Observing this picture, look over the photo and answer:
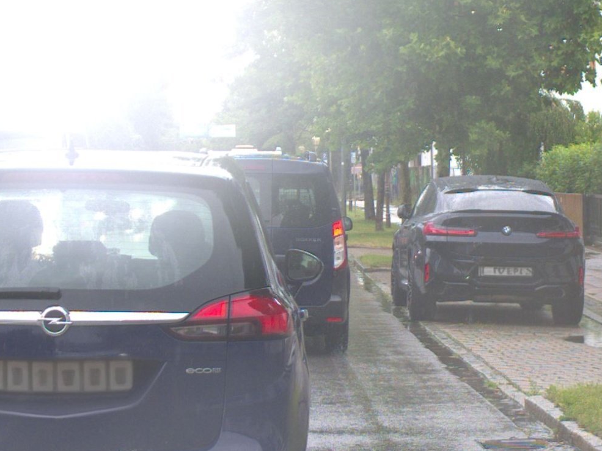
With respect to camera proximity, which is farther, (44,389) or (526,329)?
(526,329)

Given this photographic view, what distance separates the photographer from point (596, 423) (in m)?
12.5

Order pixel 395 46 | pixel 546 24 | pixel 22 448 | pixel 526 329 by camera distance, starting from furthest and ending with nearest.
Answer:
pixel 395 46 → pixel 546 24 → pixel 526 329 → pixel 22 448

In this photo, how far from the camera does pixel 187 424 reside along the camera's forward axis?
23.6 ft

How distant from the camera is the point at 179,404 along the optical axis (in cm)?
714

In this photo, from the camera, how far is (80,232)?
7244mm

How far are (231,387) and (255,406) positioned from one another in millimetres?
106

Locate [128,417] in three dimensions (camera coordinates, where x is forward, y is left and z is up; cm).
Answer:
(708, 58, -65)

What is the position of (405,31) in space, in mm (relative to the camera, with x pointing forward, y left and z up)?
(34588, -1728, 3191)

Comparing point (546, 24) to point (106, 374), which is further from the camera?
point (546, 24)

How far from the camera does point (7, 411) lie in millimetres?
7159

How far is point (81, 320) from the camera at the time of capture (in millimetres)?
7186

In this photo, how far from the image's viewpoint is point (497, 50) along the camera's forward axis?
34.2 meters

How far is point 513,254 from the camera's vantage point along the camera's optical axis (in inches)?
884

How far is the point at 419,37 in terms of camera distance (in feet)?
113

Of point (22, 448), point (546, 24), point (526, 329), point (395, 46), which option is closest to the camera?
point (22, 448)

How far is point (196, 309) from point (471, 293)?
15.5 meters

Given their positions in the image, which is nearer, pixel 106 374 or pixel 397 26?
pixel 106 374

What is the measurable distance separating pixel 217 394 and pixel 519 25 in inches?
1106

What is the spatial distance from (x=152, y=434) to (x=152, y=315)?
412mm

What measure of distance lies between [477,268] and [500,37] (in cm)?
1298

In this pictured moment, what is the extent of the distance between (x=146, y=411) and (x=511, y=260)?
612 inches

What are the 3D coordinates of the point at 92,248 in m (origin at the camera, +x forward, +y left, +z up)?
(7.24, 0.72, -0.08)
